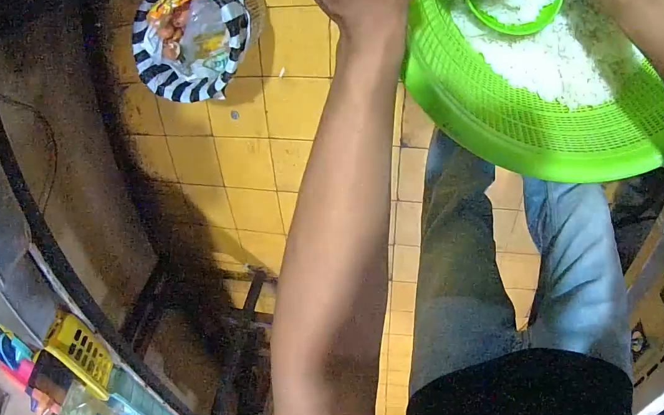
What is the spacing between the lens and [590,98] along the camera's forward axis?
33.4 centimetres

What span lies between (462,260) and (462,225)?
66 millimetres

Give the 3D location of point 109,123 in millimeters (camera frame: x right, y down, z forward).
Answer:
(-794, -279, 1159)

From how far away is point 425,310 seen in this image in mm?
576

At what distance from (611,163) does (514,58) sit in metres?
0.165

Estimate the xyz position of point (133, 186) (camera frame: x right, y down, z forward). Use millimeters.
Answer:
(-750, -75, 1294)

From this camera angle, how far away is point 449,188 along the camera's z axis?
68.1cm

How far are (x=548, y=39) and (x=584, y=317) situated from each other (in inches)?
14.66

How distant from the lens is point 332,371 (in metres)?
0.222

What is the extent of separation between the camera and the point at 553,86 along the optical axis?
1.164 feet

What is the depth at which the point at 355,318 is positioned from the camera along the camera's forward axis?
229 millimetres

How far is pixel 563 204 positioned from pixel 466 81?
0.385m

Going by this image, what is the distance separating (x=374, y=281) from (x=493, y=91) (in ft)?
0.814

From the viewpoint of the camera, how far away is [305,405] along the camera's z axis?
22.0cm

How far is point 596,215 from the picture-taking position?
1.693 feet

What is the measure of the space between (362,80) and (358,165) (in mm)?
52

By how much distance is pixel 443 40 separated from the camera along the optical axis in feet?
1.140

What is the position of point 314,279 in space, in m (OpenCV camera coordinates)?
(-0.011, 0.043, 0.231)
